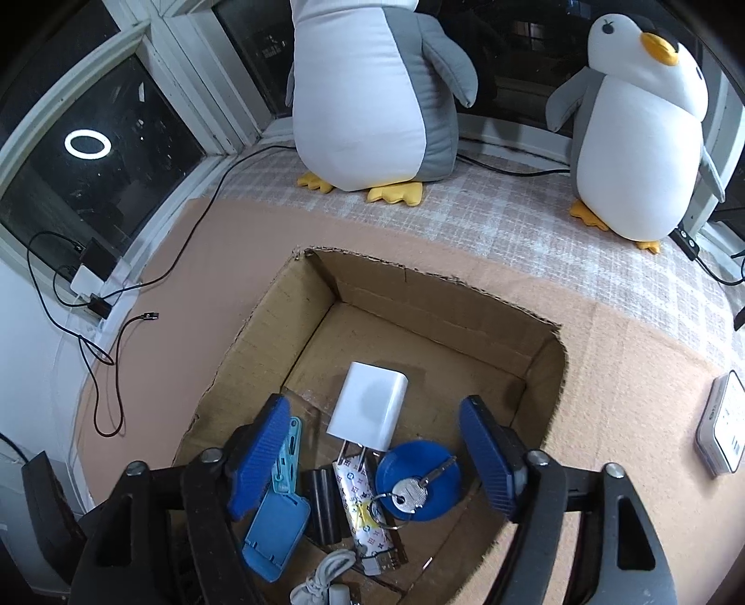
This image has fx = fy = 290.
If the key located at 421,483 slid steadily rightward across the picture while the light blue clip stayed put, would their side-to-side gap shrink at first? no
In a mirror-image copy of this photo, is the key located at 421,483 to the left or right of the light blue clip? left
